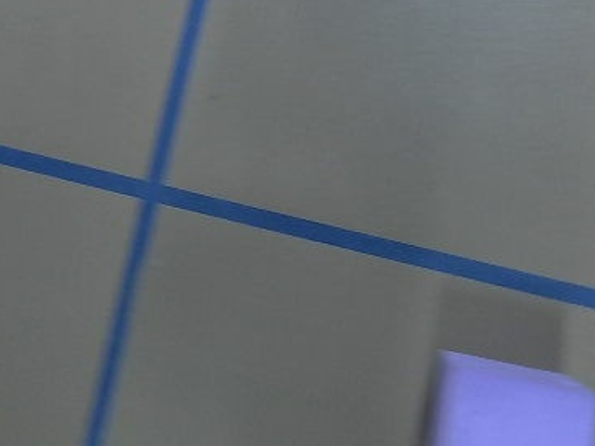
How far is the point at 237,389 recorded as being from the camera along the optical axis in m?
0.39

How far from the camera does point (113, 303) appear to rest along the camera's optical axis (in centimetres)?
40.2

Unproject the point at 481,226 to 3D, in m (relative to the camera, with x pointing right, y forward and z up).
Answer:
(0.093, 0.383, -0.002)

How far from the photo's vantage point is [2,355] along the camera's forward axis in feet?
1.34

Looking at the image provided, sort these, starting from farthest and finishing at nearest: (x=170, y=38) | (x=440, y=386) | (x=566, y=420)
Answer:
1. (x=170, y=38)
2. (x=440, y=386)
3. (x=566, y=420)

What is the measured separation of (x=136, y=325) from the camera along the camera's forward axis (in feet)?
1.31

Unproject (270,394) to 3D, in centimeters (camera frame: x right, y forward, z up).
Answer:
(-1.4, 39.0, -8.7)

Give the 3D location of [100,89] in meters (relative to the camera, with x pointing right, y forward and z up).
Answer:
(-0.108, 0.408, 0.073)

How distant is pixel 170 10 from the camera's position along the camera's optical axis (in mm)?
405

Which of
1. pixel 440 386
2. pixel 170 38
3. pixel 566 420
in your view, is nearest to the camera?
pixel 566 420

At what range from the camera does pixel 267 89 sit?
39.8cm

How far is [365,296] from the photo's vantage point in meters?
0.39

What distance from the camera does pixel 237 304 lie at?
1.292 feet

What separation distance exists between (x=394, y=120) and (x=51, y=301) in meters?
0.21

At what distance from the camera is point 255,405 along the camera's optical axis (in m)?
0.39

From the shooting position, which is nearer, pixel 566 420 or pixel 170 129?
pixel 566 420

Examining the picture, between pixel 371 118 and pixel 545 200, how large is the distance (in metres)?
0.10

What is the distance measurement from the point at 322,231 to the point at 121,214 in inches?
4.26

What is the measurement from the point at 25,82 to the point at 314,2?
0.17m

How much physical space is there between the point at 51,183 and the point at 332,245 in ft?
0.51

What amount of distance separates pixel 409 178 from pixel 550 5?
4.53 inches

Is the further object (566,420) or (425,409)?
(425,409)
